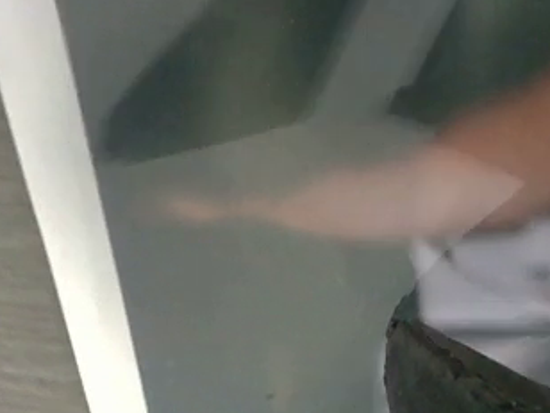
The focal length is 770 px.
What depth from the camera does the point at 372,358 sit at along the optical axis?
175mm

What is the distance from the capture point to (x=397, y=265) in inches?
6.35

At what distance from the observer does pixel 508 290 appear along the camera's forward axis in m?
0.16

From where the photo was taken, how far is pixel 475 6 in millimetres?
132

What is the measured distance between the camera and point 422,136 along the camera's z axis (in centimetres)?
14.6

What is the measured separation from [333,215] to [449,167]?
24 millimetres

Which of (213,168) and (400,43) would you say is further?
(213,168)

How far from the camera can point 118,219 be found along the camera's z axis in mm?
170

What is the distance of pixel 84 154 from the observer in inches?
6.43

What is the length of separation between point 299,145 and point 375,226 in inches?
0.89

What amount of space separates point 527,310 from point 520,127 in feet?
0.13

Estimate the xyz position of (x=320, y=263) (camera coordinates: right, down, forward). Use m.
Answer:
(0.009, 0.012, 0.165)

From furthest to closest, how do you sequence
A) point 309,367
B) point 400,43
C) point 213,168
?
point 309,367, point 213,168, point 400,43

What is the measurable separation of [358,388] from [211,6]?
0.304 feet

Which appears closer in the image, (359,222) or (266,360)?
(359,222)

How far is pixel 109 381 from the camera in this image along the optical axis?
19.8cm

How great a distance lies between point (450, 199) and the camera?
0.15 metres

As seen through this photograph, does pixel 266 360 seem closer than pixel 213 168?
No

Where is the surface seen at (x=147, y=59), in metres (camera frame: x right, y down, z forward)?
(-0.025, -0.028, 0.149)

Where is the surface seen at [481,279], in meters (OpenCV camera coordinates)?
(0.040, 0.015, 0.159)

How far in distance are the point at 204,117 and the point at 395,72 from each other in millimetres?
37

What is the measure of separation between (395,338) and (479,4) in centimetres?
6.0

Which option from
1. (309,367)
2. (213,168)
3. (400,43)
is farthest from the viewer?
(309,367)
